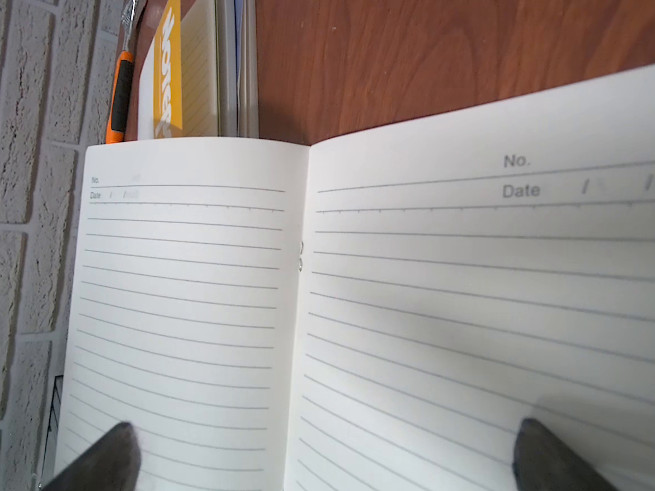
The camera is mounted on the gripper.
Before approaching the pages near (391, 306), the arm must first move 0.02m right and 0.01m up.
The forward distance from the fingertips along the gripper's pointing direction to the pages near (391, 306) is 0.04m.
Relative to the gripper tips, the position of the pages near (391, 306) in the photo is higher.
